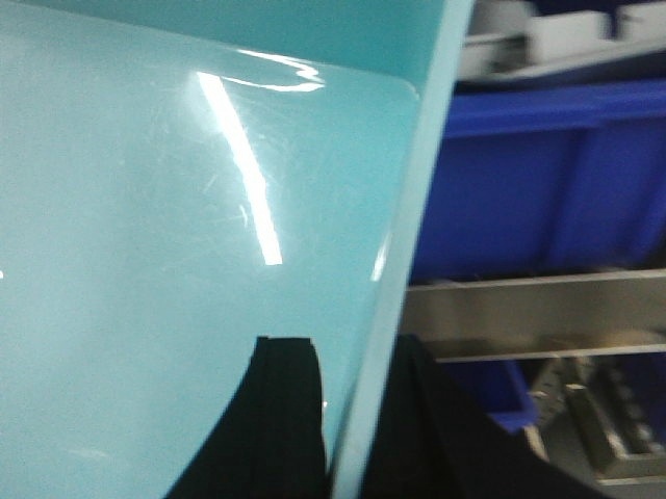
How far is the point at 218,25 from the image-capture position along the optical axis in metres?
0.20

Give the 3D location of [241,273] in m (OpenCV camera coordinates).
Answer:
(-0.033, 0.015, 0.186)

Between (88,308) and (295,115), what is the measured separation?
0.337 feet

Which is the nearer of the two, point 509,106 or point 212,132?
point 212,132

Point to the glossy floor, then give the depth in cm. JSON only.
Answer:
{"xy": [157, 229], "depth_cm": 18.9}

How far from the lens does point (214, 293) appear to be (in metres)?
0.18

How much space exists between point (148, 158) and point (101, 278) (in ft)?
0.15

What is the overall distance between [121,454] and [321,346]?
0.07m

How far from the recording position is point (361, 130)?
196 mm

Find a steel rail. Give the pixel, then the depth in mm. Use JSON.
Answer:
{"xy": [531, 307], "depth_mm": 442}

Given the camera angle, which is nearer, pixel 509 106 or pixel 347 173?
pixel 347 173

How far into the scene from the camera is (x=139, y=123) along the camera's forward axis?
0.20 m

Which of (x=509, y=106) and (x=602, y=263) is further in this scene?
(x=602, y=263)

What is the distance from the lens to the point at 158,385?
0.18 metres

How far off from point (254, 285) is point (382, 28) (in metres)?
0.10

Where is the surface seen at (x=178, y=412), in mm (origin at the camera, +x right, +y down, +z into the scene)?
(-52, 61, 175)

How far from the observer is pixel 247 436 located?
2.91 inches

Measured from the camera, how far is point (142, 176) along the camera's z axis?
19.4 centimetres

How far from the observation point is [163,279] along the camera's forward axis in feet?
0.61

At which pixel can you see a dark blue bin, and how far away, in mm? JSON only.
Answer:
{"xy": [542, 176], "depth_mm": 357}
